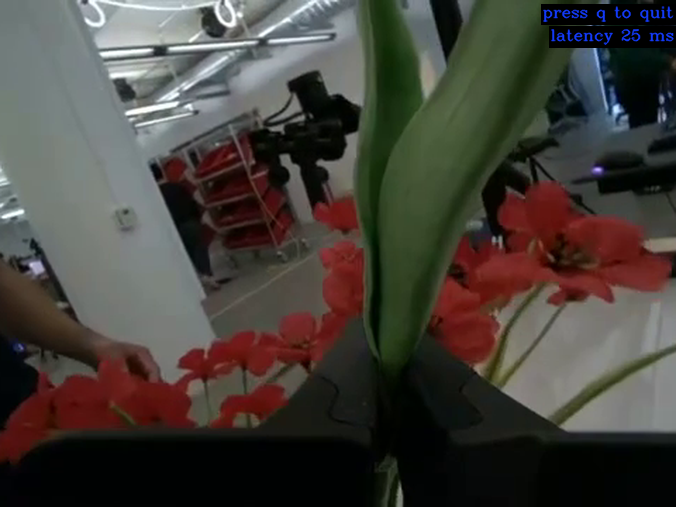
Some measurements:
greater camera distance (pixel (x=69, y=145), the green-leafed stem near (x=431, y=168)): pixel (x=69, y=145)
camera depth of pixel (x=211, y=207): 5.08 m
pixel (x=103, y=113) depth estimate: 2.41 m
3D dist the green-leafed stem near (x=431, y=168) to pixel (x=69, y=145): 2.70 m
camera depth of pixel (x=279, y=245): 5.30 m
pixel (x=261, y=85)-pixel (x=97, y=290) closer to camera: pixel (x=97, y=290)
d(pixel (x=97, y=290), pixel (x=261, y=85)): 3.81 m
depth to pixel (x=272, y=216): 5.21 m
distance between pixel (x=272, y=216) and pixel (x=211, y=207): 0.67 m
